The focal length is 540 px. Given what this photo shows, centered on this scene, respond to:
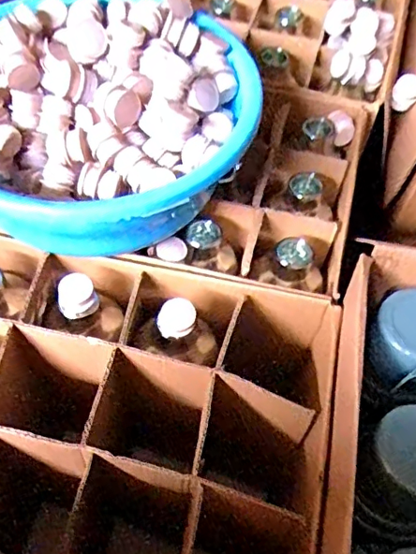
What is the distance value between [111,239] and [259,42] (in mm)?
541

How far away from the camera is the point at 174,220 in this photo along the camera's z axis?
2.079ft

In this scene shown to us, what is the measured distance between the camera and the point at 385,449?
485 millimetres

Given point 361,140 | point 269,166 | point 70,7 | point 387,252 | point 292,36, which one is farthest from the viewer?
point 292,36

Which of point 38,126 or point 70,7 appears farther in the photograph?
point 70,7

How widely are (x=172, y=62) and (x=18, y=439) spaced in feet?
1.446

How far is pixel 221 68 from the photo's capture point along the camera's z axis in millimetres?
668

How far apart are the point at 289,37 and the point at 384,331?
601 mm

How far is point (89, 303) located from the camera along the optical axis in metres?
0.607

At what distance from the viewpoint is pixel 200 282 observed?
64.3 cm

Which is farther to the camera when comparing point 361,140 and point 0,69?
point 361,140

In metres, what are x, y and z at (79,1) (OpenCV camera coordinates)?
(-0.158, -0.327, 0.695)

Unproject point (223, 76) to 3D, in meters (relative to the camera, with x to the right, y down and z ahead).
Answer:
(0.016, -0.227, 0.662)

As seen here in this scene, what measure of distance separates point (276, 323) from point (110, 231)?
0.244 m

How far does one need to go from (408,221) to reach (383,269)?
301 mm

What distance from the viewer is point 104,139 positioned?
0.609 metres

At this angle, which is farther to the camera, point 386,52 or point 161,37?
point 386,52

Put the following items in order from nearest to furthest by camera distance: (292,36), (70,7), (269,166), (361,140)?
1. (70,7)
2. (269,166)
3. (361,140)
4. (292,36)

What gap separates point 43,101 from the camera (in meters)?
0.622

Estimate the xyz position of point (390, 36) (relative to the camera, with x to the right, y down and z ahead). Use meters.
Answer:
(0.292, -0.382, 0.955)

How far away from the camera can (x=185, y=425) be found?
26.87 inches

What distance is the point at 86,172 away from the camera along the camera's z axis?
0.594 m

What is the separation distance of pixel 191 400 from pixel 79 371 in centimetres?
13.8
